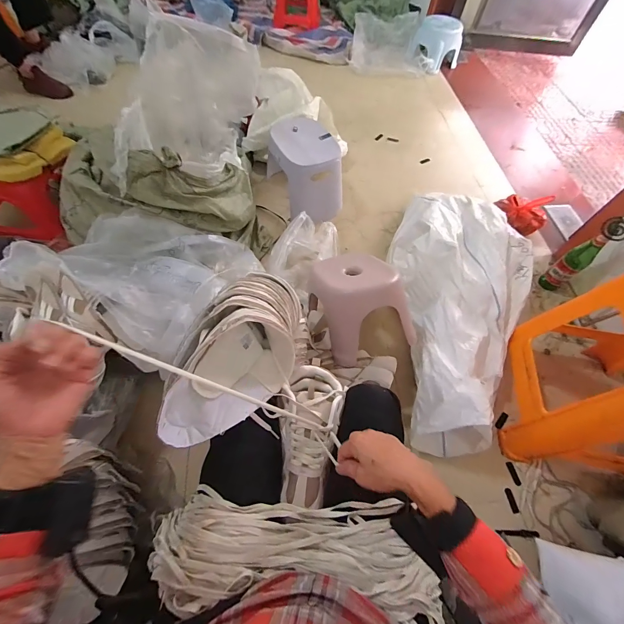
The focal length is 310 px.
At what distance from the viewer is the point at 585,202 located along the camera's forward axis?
152.9 centimetres

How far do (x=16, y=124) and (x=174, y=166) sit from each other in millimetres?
805

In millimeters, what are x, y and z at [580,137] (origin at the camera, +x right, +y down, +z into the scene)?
(1543, -1005, 1783)

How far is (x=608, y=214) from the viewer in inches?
41.58

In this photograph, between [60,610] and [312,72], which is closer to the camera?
[60,610]

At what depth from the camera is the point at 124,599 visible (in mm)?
672

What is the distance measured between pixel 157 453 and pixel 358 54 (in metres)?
2.389

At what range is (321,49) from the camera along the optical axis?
6.712 feet

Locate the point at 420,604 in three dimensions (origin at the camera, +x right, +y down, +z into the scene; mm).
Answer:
(138, 370, 392)

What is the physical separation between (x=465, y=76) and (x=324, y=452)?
264.7cm

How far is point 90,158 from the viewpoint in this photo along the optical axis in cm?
98.2

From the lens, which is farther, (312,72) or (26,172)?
(312,72)

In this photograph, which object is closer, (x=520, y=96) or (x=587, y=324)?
(x=587, y=324)

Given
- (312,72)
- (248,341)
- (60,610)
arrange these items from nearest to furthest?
(248,341), (60,610), (312,72)

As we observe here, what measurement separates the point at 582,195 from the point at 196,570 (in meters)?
2.092

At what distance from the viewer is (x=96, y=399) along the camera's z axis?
2.535 ft

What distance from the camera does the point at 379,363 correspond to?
806 mm

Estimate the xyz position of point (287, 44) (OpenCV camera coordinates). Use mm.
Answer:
(-157, -1707, 1976)

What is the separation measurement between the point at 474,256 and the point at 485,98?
182.2 cm

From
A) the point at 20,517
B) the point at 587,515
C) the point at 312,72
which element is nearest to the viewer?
the point at 20,517

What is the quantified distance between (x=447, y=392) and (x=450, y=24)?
2.351 metres

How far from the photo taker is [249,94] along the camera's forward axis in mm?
998

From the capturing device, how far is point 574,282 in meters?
1.144
